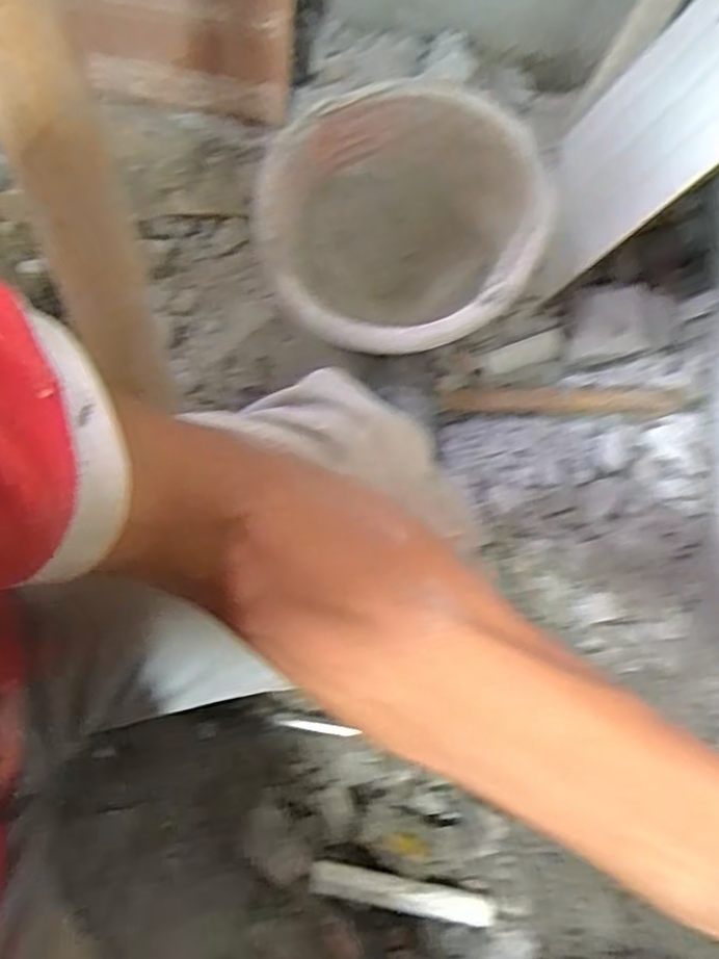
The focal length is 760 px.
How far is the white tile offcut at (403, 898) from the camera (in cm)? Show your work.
Endpoints: (310, 874), (496, 916)
Real size ≈ 14.8 cm
Size in the image = √((496 - 310)² + (916 - 874)²) = 191 px
Depth = focal length × real size / size in the image = 760 × 14.8 / 191 = 58.9 cm
